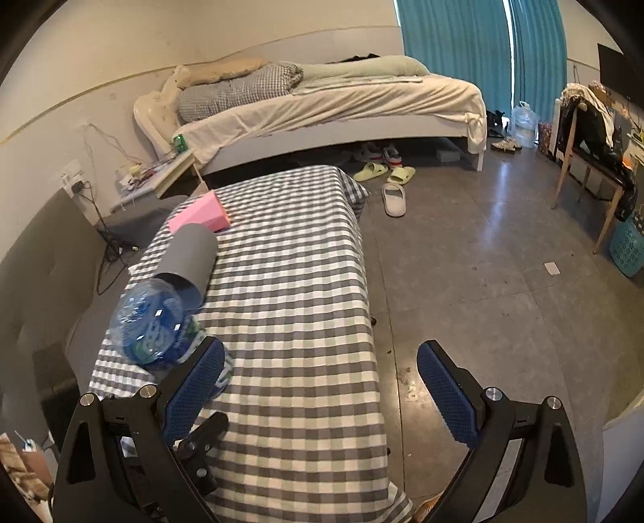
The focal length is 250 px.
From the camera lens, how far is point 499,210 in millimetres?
1045

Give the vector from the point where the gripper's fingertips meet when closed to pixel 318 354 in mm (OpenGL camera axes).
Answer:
(-4, -39, -87)

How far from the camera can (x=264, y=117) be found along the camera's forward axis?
1.199 metres

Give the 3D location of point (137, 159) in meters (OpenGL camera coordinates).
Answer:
(-1.165, 0.697, -1.126)

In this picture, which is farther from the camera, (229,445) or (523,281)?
(523,281)

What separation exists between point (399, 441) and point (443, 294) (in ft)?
1.684

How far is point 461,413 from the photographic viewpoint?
6.3 centimetres

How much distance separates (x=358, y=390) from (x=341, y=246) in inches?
6.90

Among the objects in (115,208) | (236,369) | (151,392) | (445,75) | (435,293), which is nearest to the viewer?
(151,392)

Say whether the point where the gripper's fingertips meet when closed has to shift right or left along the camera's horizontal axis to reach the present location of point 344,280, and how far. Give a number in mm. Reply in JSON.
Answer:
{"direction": "right", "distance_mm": 24}

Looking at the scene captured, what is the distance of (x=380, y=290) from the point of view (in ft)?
2.843

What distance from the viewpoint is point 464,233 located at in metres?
0.981

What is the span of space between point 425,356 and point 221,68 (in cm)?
199.8

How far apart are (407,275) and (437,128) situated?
37.56 inches

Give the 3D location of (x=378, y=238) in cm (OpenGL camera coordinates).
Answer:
(24.6, 13.8, -104.9)

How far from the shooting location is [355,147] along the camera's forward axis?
1.628 m

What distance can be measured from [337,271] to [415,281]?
669 millimetres

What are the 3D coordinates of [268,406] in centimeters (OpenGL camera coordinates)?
(-4.6, -11.7, -18.7)

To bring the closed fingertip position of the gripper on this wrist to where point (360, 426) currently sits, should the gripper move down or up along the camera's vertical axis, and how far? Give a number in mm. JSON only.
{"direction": "down", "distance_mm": 85}

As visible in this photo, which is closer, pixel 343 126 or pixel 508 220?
pixel 508 220

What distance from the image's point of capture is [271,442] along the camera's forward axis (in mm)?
164

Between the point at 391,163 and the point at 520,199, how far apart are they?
0.861m

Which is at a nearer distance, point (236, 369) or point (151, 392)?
point (151, 392)

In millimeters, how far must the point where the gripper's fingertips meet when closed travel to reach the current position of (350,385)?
88

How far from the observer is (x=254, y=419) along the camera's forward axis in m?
0.180

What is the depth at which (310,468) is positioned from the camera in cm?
14.5

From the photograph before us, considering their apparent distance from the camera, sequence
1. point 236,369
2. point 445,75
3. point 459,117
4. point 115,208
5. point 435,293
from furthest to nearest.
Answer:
point 445,75 > point 459,117 > point 115,208 > point 435,293 > point 236,369
